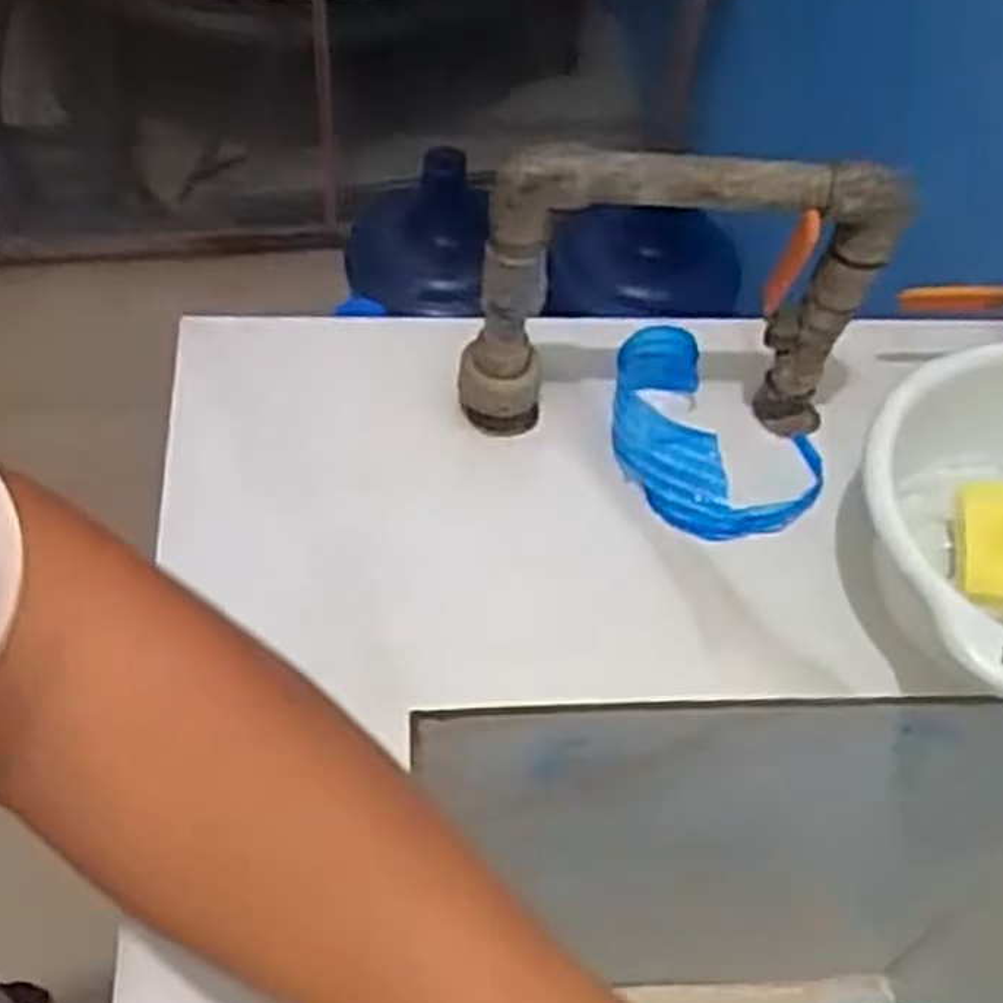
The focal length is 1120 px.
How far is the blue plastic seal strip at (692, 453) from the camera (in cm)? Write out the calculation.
Edge pixels: (619, 346), (807, 512)
Physical size ≈ 13.8 cm
Apparent size = sqrt((807 - 619)^2 + (512 - 346)^2) = 251 px
Distance = focal length * physical size / apparent size = 1120 * 13.8 / 251 = 61.6 cm
